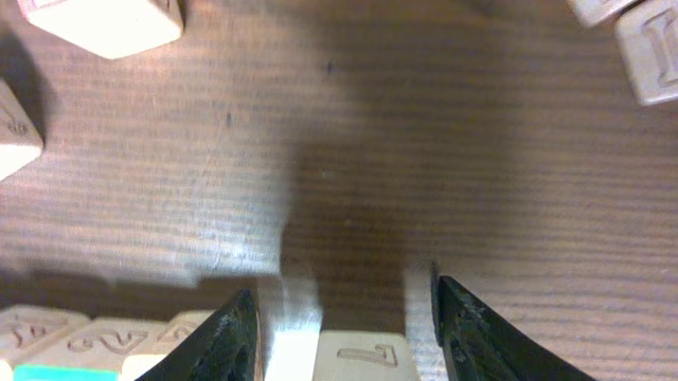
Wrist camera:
How far must the arm move sideways so the gripper is aligned with the pale yellow-faced cube at (117, 28)? [cm] Round it.
left by 6 cm
Which direction, up or down in its own view, must the hand go to point right at the pale yellow-faced cube at (117, 28)?
up
